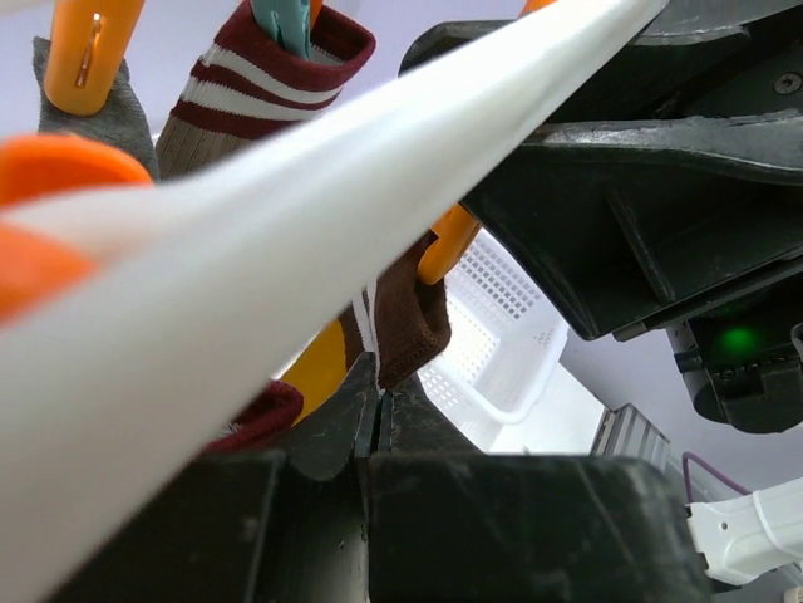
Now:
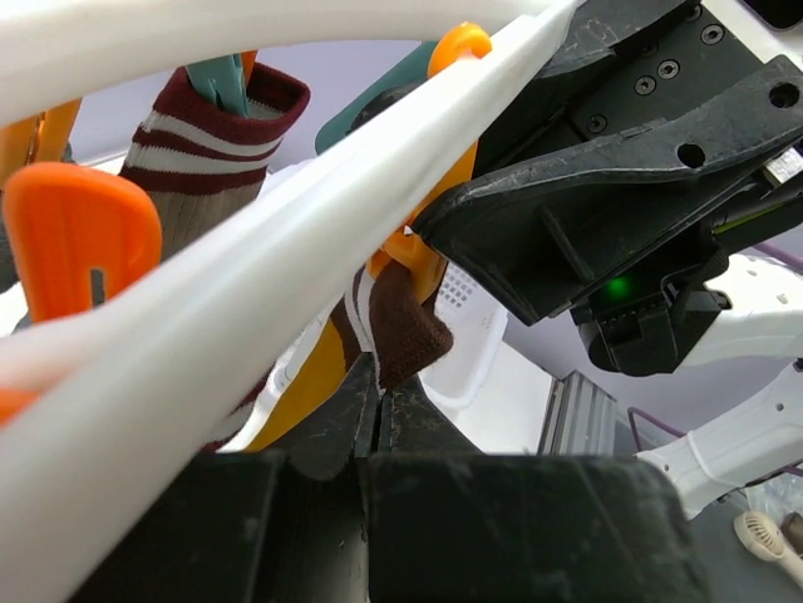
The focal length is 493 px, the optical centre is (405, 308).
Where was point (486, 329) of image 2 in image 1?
[543, 346]
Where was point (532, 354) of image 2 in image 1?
[587, 380]
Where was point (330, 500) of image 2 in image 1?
on the gripper
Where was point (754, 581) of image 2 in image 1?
out of view
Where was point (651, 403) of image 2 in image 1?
[708, 452]
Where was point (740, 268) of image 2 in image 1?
out of view
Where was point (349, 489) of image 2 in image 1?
on the gripper
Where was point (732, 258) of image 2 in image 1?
out of view
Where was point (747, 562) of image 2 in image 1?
out of view
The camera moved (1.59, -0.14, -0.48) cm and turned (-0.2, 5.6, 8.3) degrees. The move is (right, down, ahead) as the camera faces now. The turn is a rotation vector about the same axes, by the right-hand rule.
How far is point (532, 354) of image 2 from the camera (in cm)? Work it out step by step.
Same point in image 1: (587, 380)
Lens distortion: small
Corrected for the turn = (587, 380) rotated by (0.2, -5.6, -8.3) degrees = (542, 353)
Shift in x = 542 − 532 = 10 px
Pixels from centre = 542 − 405 = 137 px
Depth = (focal length × move right − pixels from centre × move ahead) / shift = (493 × 1.59 − 137 × (-0.48)) / 10 = (783.87 − (-65.76)) / 10 = 849.63 / 10 = 85.0 cm
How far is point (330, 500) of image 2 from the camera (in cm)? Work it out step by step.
Same point in image 1: it moves with the camera, so can't triangulate
Estimated depth ≈ 4.6 cm
